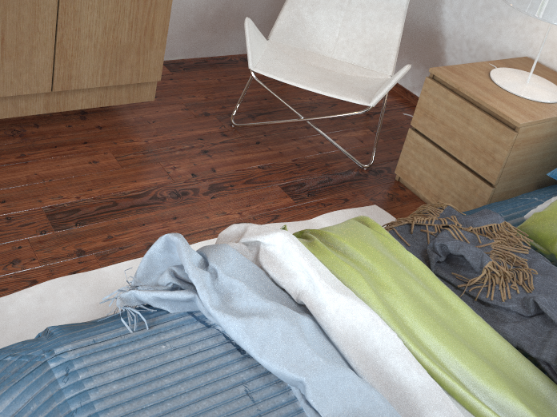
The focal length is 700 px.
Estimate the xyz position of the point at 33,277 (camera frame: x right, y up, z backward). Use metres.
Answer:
(-0.70, -0.20, -2.05)

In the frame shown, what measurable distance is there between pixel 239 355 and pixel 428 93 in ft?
4.77

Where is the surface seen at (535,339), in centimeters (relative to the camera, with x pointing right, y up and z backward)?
(59, -29, -172)

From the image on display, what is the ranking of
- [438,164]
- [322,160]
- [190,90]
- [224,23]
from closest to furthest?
[438,164]
[322,160]
[190,90]
[224,23]

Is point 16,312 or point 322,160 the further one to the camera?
point 322,160

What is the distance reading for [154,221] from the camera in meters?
2.37

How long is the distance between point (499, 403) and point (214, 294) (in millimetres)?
629

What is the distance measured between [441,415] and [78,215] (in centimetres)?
133

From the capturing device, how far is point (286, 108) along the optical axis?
10.6ft

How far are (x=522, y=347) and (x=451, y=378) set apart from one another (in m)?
0.26

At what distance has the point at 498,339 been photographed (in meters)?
1.69

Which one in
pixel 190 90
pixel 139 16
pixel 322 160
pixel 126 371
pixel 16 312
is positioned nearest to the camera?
pixel 126 371

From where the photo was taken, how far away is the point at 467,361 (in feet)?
5.28

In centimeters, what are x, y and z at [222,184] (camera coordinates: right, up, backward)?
(-21, 9, -263)

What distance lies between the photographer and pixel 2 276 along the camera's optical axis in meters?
2.03

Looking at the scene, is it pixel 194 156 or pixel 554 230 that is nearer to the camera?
pixel 554 230

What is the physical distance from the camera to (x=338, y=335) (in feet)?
5.30

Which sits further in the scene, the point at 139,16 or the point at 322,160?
the point at 322,160

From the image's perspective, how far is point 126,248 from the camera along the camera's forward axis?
2234 millimetres

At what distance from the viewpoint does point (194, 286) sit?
1693mm

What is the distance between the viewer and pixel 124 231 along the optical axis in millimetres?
2297

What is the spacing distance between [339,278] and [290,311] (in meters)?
0.18

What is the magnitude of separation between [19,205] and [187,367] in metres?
1.05
